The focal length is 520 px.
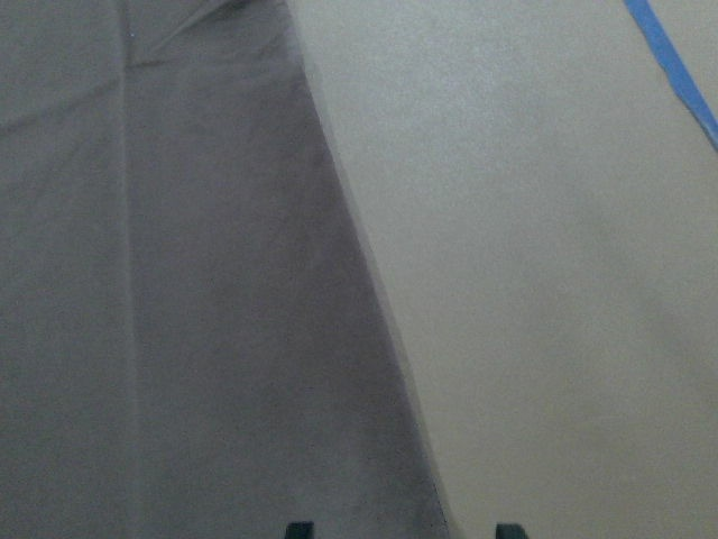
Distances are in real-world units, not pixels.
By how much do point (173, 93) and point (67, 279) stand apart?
0.393ft

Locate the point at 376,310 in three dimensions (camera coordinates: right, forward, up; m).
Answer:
(0.007, 0.242, -0.020)

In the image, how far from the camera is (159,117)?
298mm

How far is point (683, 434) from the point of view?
203 millimetres

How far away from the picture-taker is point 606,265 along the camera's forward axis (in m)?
0.226

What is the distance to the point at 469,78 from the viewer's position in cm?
26.5

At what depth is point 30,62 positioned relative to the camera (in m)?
0.332

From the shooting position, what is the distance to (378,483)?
22.1 cm

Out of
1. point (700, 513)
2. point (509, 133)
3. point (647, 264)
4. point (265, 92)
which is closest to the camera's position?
point (700, 513)

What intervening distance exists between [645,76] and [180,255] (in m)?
0.245

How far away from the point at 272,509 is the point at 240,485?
18mm

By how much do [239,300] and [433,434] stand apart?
0.367 ft

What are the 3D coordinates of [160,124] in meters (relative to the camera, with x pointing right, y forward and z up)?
(-0.114, 0.296, 0.082)

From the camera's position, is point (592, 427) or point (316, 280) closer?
point (592, 427)

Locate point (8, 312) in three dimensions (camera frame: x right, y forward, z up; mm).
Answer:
(-192, 282, -25)

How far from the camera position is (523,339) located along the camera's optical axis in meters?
0.225

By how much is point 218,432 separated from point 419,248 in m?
0.127

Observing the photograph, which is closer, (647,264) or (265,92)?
(647,264)

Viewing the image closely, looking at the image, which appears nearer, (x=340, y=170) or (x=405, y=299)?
(x=405, y=299)

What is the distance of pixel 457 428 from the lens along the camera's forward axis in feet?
0.725

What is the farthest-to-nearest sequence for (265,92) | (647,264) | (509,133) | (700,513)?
(265,92) > (509,133) > (647,264) > (700,513)

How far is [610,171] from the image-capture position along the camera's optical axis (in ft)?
0.777

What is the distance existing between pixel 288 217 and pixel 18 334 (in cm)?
16.0
